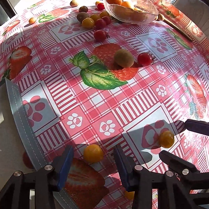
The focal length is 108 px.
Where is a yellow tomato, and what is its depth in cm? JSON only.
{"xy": [93, 153], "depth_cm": 11.5}
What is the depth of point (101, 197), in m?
0.12
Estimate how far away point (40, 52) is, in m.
0.15
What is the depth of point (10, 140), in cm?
12.9
